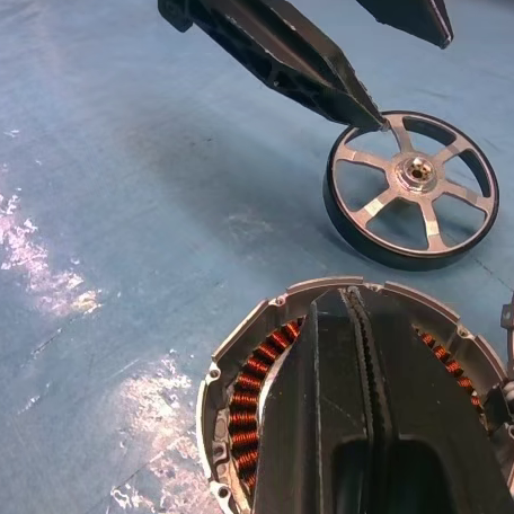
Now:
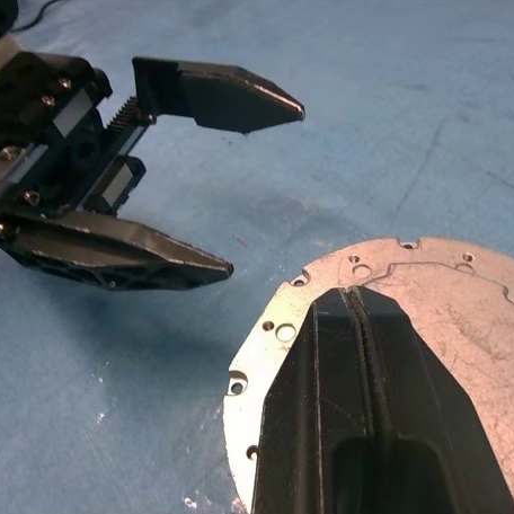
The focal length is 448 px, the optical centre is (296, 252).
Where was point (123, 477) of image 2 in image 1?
[49, 466]
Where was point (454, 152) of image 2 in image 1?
hidden
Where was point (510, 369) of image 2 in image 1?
hidden
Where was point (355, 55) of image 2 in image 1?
hidden
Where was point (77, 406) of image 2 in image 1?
[3, 389]
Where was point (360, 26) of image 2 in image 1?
hidden
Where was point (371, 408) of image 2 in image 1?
on the gripper
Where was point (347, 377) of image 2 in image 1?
on the gripper
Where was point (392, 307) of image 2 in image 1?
on the gripper
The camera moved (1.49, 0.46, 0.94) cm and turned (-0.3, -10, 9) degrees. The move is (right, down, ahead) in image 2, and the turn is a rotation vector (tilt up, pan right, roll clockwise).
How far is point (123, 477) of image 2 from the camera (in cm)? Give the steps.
In image 1: (49, 466)
Lens distortion: small
Corrected for the turn = (49, 466) rotated by (0.3, 10, -9) degrees = (176, 476)
Parallax in x = 176 - 123 = 53 px
Pixels from centre = 176 - 296 = -120 px
Depth = (focal length * move right - pixels from centre * move ahead) / parallax = (448 * 1.49 - (-120) * 0.94) / 53 = (667.52 - (-112.8)) / 53 = 780.32 / 53 = 14.7 cm
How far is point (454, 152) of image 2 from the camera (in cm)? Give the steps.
In image 1: hidden, so can't triangulate
Estimated depth ≈ 22.1 cm
